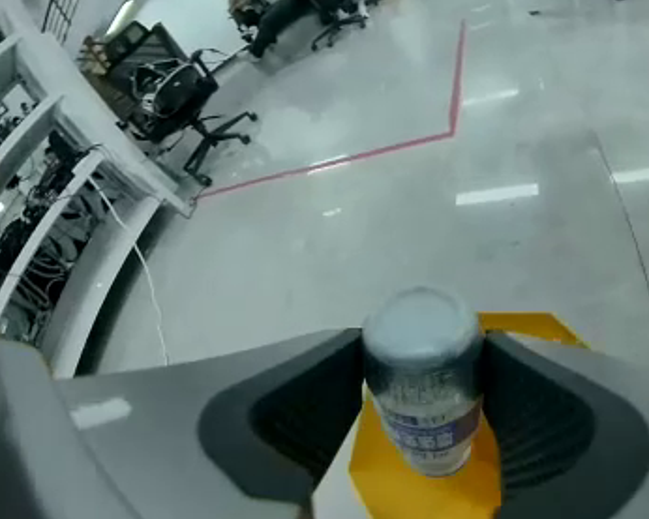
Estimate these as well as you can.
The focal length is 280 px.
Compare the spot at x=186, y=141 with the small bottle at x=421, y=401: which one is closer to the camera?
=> I'd say the small bottle at x=421, y=401.
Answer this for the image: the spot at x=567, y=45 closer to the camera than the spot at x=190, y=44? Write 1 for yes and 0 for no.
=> 1
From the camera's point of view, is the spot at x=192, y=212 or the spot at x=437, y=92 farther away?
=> The spot at x=192, y=212 is the farther one.
